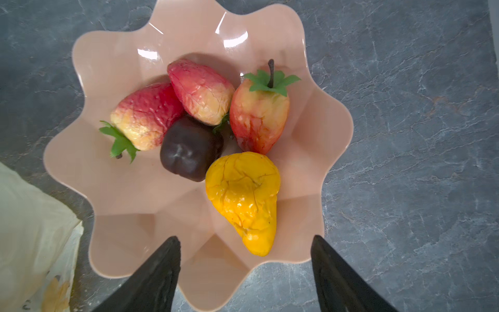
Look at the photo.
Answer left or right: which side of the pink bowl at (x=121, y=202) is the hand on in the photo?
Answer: right
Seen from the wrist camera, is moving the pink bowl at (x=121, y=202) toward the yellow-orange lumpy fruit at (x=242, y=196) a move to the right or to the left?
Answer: right
